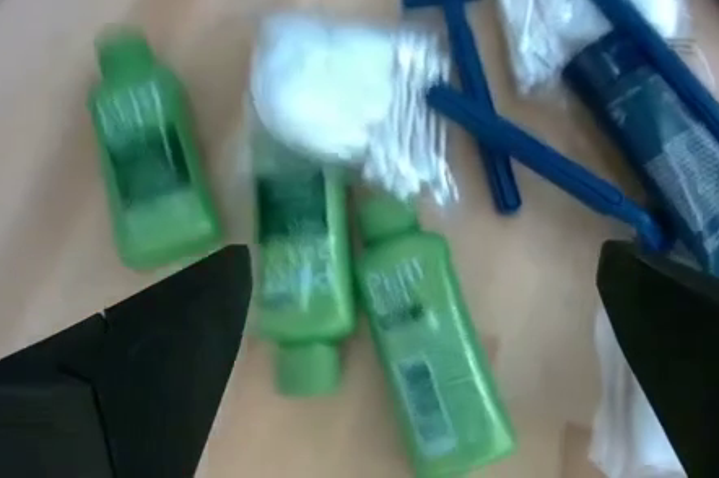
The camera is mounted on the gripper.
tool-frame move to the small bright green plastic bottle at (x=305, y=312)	Left: 1.5 inches, then down: 2.0 inches, then forward: 2.3 inches.
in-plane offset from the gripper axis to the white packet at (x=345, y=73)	Left: 1.0 inches, then up: 0.9 inches.
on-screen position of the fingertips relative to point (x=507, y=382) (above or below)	Above.
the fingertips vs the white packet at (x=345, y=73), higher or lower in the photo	Lower.
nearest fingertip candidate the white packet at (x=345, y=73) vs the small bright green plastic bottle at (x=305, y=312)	The small bright green plastic bottle.
